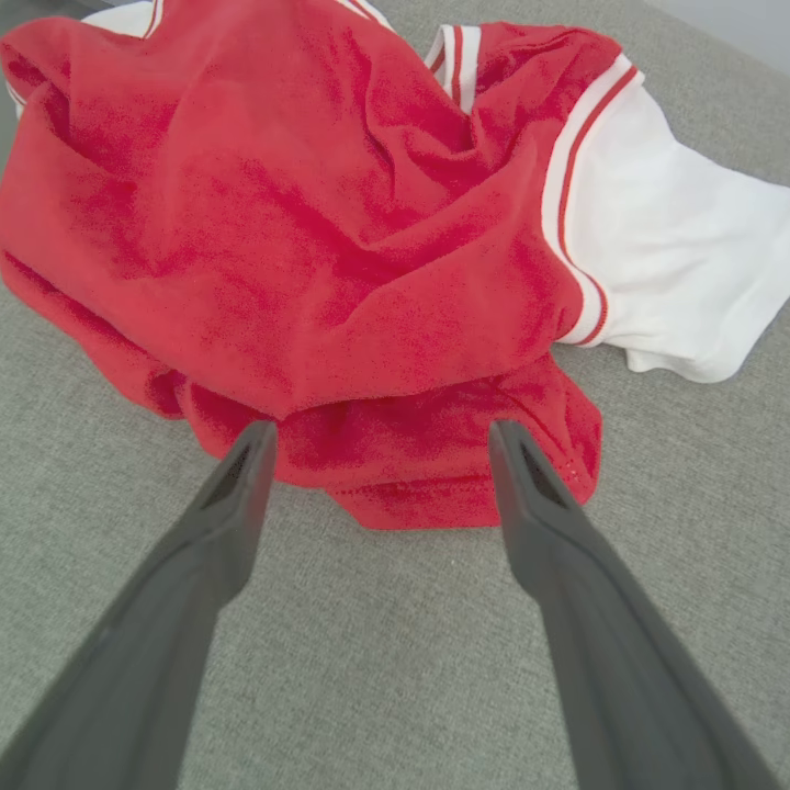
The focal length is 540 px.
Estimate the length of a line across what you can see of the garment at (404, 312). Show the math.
True span ≈ 16.7 cm
Endpoints: (394, 527), (417, 55)
Apparent span = √((417 − 394)² + (527 − 55)²) = 473 px
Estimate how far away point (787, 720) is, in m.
0.164
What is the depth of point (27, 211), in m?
0.162
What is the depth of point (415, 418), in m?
0.167
